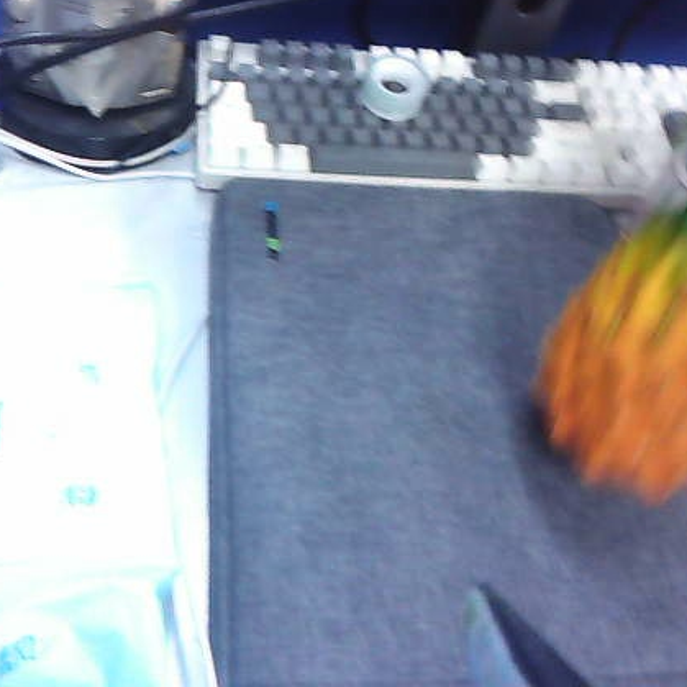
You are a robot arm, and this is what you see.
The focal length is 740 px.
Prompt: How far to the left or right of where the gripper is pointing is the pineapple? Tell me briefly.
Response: Should be 0.169 m right.

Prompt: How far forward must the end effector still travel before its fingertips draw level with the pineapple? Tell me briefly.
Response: That'd be 0.186 m.

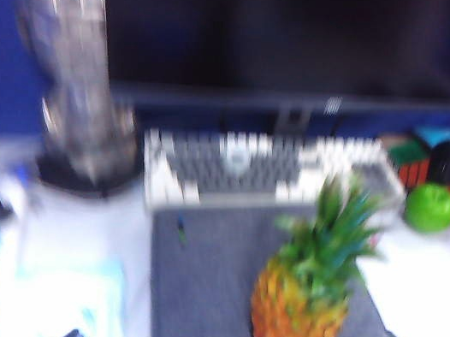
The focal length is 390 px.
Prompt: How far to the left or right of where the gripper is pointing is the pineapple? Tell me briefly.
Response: Should be 0.038 m right.

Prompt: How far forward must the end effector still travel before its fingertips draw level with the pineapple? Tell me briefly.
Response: That'd be 0.200 m.

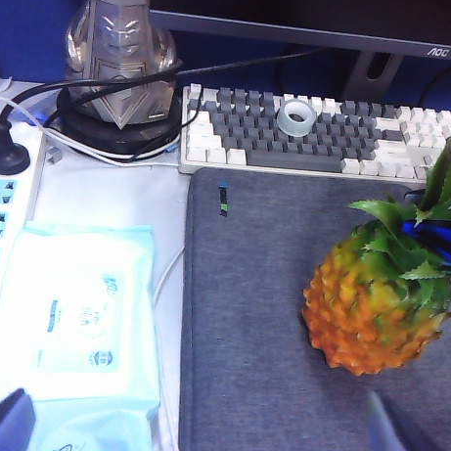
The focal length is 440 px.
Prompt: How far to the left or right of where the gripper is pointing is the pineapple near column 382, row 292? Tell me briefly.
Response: Should be 0.103 m right.

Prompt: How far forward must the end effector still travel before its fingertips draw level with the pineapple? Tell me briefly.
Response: That'd be 0.174 m.

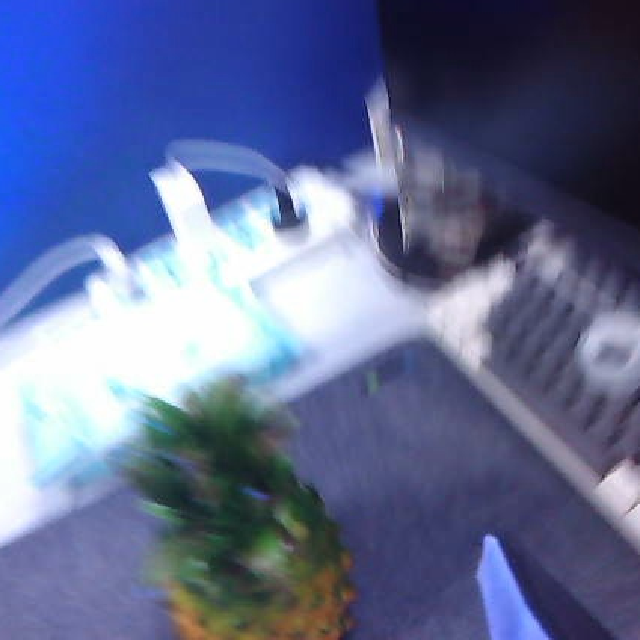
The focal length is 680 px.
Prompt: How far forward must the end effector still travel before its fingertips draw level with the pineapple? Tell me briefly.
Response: That'd be 0.141 m.

